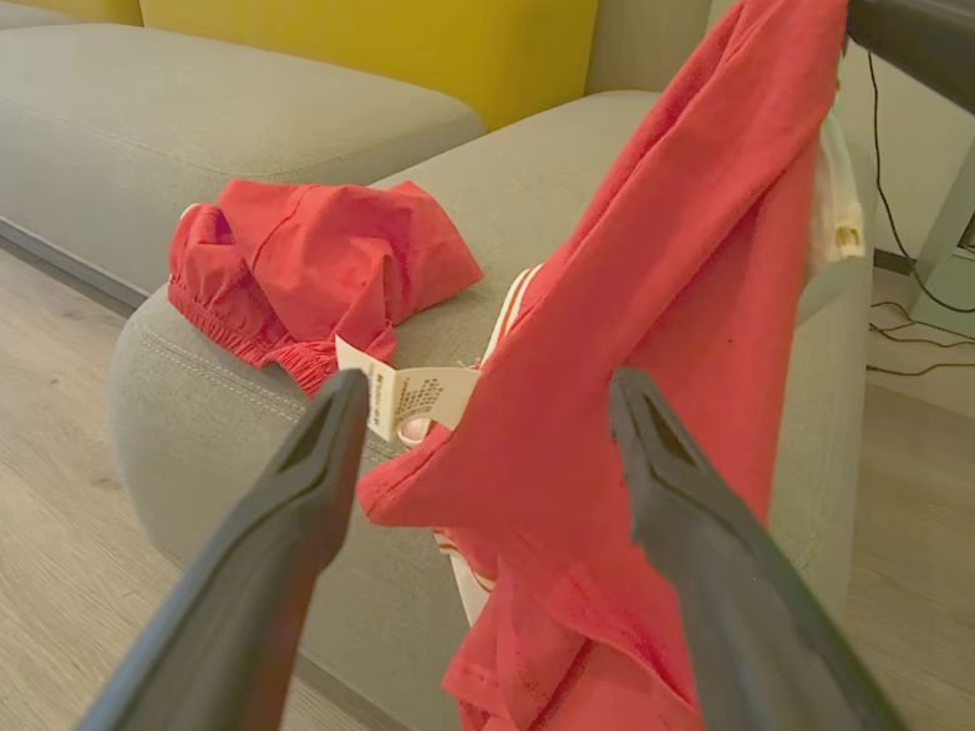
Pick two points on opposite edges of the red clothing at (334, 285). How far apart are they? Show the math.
True span ~ 15.0 cm
Endpoints: (238, 181), (393, 350)
Span in pixels = sqrt((393 - 238)**2 + (350 - 181)**2) = 229 px
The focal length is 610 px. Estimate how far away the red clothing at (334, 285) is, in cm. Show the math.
Depth = focal length * true span / span in pixels = 610 * 15.0 / 229 = 40.0 cm
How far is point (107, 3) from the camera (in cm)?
155.8
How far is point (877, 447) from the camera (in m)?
0.898
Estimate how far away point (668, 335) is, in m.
0.172
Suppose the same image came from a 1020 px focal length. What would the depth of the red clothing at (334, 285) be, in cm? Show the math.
Depth = focal length * true span / span in pixels = 1020 * 15.0 / 229 = 66.8 cm
